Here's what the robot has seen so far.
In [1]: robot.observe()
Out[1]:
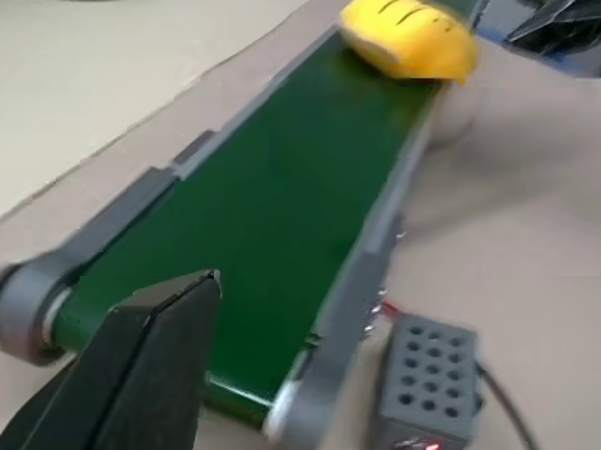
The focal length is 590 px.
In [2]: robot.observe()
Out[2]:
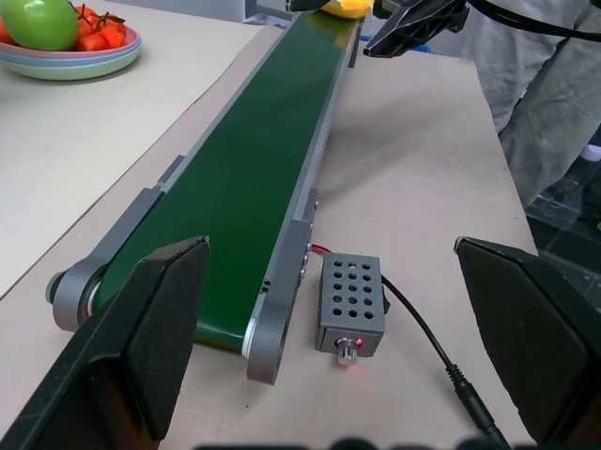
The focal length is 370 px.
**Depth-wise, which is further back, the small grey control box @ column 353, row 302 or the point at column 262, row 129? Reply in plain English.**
Ranking the small grey control box @ column 353, row 302 and the point at column 262, row 129 by depth, the farther comes out as the point at column 262, row 129.

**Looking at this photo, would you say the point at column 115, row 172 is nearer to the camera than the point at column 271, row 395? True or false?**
false

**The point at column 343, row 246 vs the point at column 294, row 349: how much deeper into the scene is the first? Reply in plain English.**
From the camera, the point at column 343, row 246 is more distant than the point at column 294, row 349 by 7.7 centimetres.

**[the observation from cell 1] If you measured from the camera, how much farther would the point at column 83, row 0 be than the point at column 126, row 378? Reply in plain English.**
Measured from the camera, the point at column 83, row 0 sits behind the point at column 126, row 378 by 44.7 centimetres.

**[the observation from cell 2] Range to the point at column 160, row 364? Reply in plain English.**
Measured from the camera, the point at column 160, row 364 is 6.9 centimetres away.

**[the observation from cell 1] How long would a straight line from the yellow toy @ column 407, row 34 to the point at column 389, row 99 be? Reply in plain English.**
The distance from the yellow toy @ column 407, row 34 to the point at column 389, row 99 is 3.7 centimetres.

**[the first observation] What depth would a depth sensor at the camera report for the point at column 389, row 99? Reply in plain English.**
Along the camera's viewing axis, the point at column 389, row 99 is 31.9 centimetres out.

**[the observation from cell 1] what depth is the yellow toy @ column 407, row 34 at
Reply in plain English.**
The distance from the camera to the yellow toy @ column 407, row 34 comes out to 32.0 centimetres.

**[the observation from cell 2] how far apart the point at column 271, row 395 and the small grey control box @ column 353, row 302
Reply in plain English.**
The real-world distance between the point at column 271, row 395 and the small grey control box @ column 353, row 302 is approximately 6.9 centimetres.

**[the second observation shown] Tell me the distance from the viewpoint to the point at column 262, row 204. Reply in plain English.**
The point at column 262, row 204 sits 22.8 centimetres from the camera.

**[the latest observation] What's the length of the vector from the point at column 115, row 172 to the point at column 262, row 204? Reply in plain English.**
A straight line from the point at column 115, row 172 to the point at column 262, row 204 would be 19.1 centimetres long.

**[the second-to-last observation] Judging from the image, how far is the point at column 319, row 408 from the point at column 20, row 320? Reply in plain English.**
The direct distance between the point at column 319, row 408 and the point at column 20, row 320 works out to 9.4 centimetres.

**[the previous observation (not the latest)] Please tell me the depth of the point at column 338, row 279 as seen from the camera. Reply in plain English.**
The point at column 338, row 279 sits 21.2 centimetres from the camera.

